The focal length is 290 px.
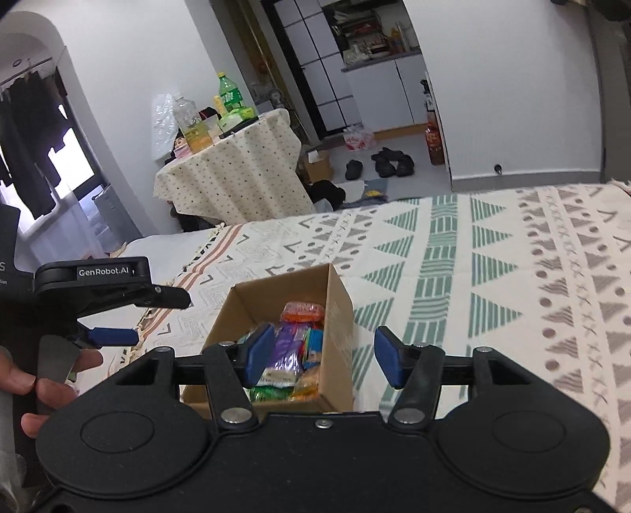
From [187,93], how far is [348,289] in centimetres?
184.7

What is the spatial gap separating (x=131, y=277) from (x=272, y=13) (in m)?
3.626

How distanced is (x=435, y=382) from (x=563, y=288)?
1.207ft

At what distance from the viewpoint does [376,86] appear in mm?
2299

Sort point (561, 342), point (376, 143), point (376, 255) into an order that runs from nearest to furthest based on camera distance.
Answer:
1. point (561, 342)
2. point (376, 255)
3. point (376, 143)

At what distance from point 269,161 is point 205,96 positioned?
1065 mm

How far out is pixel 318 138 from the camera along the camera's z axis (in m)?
3.357

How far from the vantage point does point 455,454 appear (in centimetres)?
4.2

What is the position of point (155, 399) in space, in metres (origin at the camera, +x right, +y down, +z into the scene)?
(-0.040, 0.033, 0.055)

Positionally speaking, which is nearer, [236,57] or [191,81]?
[191,81]

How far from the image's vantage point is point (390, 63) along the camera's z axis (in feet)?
6.914

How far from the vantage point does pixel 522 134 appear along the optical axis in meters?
1.128

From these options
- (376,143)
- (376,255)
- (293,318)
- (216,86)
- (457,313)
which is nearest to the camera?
(457,313)

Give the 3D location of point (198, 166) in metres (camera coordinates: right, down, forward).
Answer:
(-0.408, -0.306, 0.870)

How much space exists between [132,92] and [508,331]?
6.877 ft

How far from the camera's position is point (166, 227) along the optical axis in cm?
167.4

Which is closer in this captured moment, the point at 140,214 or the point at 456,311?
the point at 456,311

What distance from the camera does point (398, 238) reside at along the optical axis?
21.30 inches

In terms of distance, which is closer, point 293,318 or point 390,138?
point 293,318

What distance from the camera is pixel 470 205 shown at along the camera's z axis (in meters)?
0.521

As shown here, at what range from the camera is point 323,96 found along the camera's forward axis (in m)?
2.998

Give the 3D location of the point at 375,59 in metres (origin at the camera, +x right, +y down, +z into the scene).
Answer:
(0.456, -1.765, 2.129)

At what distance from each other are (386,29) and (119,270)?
3216 millimetres
